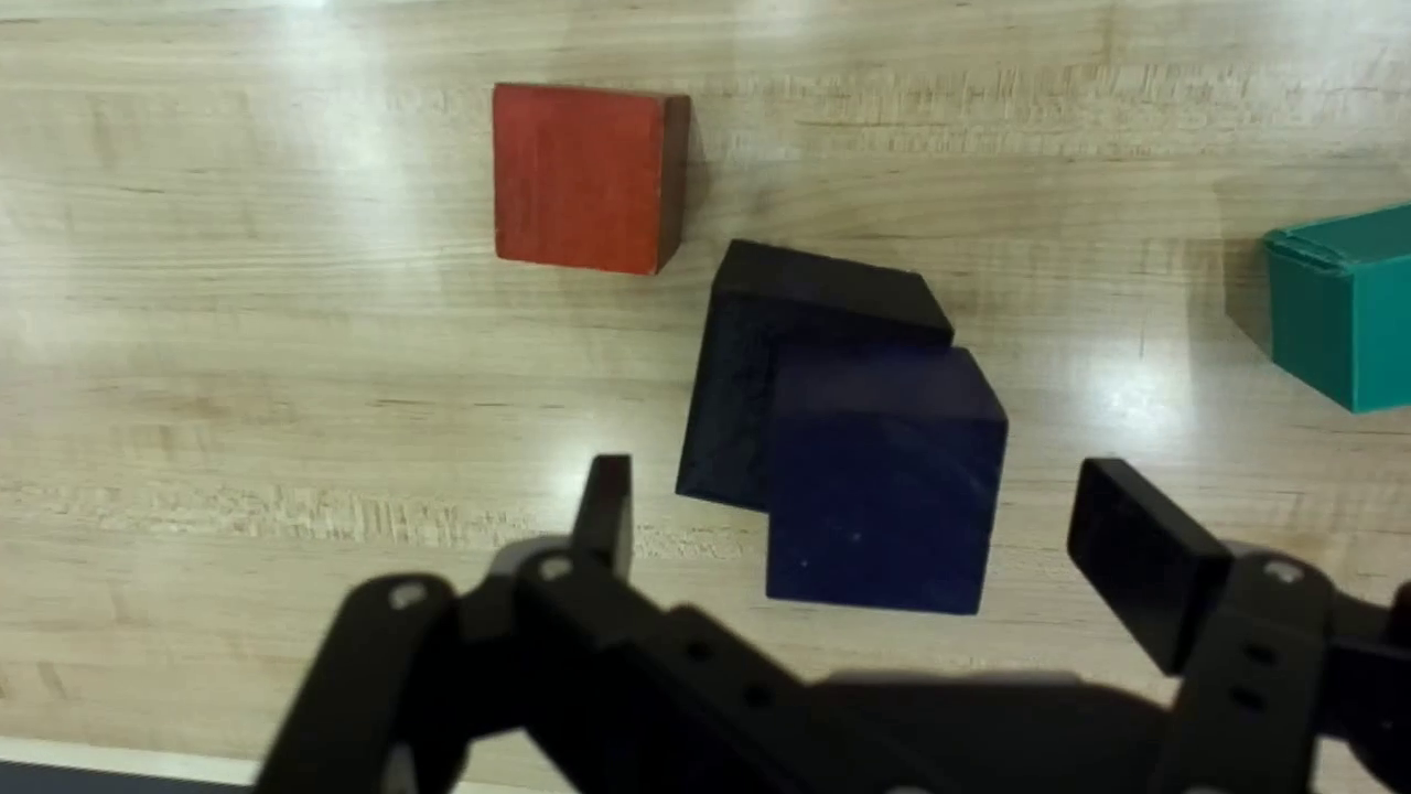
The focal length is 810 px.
Query: Sweeping the green cube seen at [1339, 260] away from the dark blue block seen at [889, 431] means moving it which way in the image, left or right?
Result: Right
Query: If you stood beside the camera facing the same way as the lens, which side is the green cube seen at [1339, 260] on, left or right?
Result: Right
Query: If the picture were flipped upside down, would the dark blue block seen at [889, 431] be below the green cube seen at [1339, 260]?
Result: No
